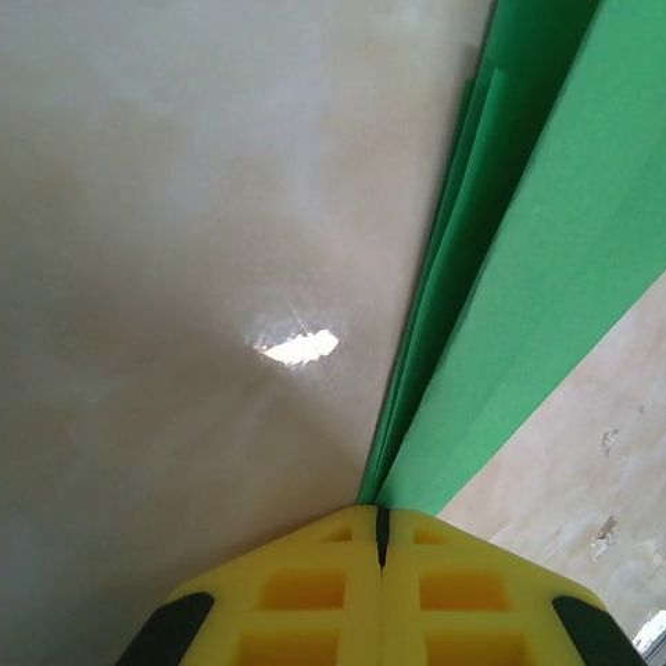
Measured left/right from the fingertips, the folded layers @ 568,250 sit 34 millimetres right.
To line the gripper up with the folded layers @ 568,250 in its own frame, it must move 42 millimetres up.
The fingertips would come level with the folded layers @ 568,250 after a forward move of 29 millimetres.
